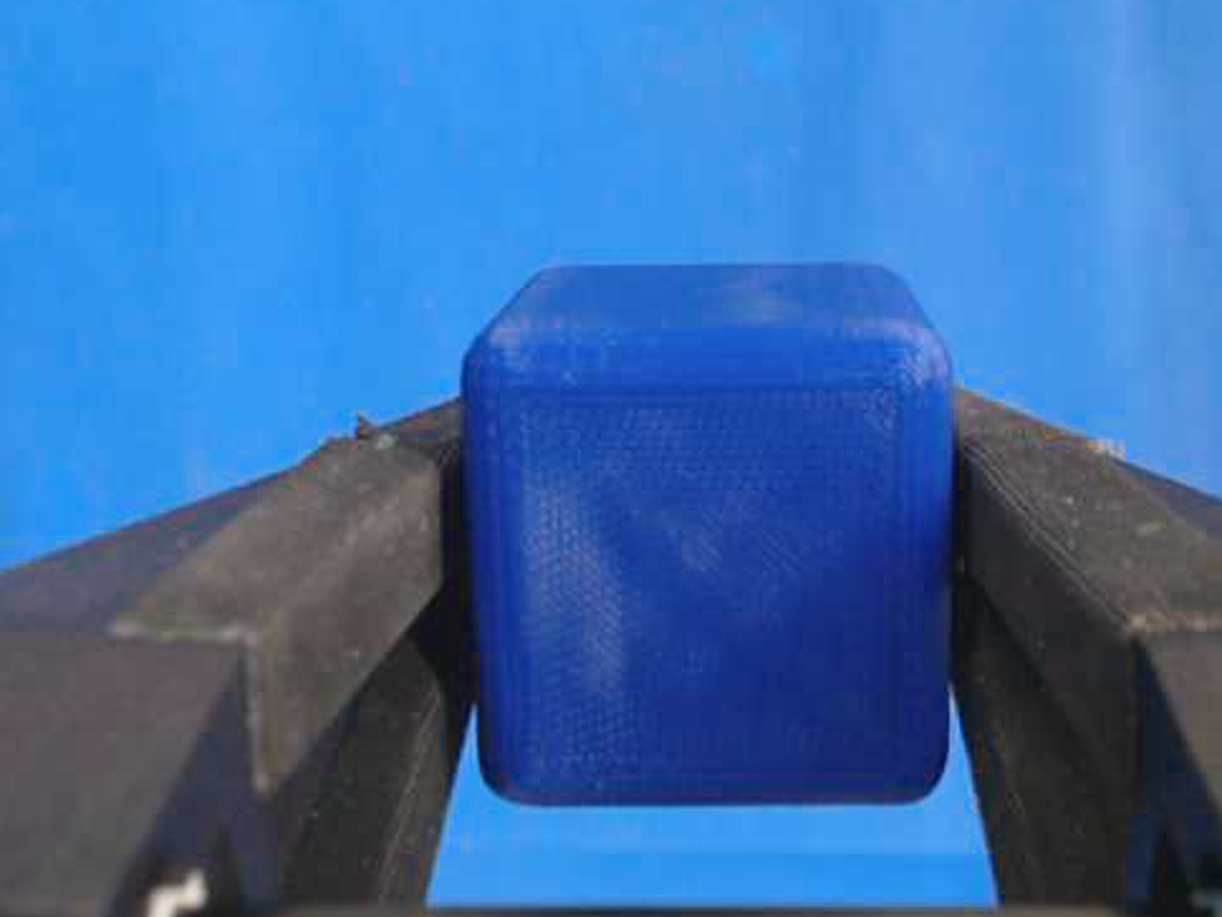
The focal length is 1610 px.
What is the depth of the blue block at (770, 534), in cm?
12.9
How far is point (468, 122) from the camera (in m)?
0.379
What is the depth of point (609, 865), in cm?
40.3
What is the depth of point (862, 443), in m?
0.127
